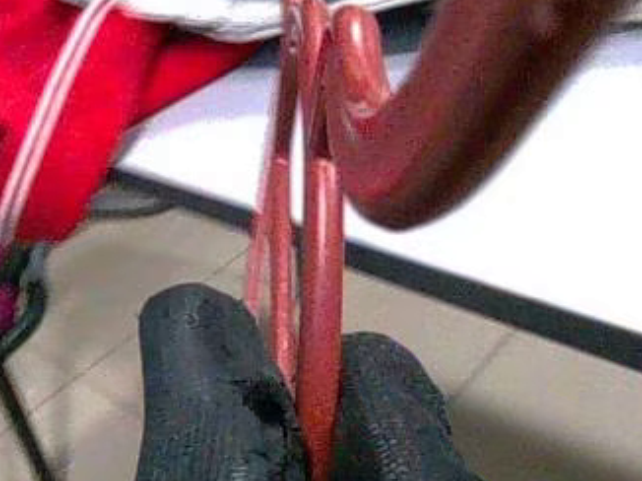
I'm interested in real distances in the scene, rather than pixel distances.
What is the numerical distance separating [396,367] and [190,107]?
35.9 centimetres

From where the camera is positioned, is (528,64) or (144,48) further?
(144,48)

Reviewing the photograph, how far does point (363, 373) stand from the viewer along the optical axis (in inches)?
3.14

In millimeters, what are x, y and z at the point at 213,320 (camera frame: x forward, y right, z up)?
(77, -10, -8)

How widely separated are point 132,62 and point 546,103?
384mm

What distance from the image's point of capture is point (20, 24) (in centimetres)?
47.5

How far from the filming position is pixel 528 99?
0.164 ft

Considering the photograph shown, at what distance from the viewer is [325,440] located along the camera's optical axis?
7.6 cm

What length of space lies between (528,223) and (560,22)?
27.0 cm

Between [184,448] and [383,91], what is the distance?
3.4cm

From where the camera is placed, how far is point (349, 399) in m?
0.08

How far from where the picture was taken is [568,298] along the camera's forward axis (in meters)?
0.27

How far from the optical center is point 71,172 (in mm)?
368

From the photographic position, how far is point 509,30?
0.05 meters

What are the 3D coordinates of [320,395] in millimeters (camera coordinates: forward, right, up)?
(78, 0, -15)

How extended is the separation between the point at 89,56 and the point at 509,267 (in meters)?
0.23

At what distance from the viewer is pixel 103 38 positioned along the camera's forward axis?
0.40 meters

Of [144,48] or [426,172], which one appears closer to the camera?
[426,172]

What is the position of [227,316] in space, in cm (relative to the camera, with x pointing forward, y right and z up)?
(7.8, -0.9, -0.8)
